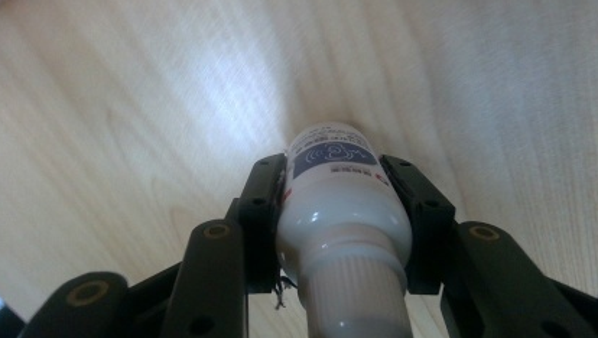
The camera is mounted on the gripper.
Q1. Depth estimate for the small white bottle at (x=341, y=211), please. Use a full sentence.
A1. The depth at the small white bottle at (x=341, y=211) is 6.9 cm.

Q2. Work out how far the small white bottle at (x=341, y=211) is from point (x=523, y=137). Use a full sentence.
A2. Measured in 3D, the distance from the small white bottle at (x=341, y=211) to point (x=523, y=137) is 8.6 cm.

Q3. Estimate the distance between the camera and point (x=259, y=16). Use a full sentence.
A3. Point (x=259, y=16) is at a depth of 10.3 cm.

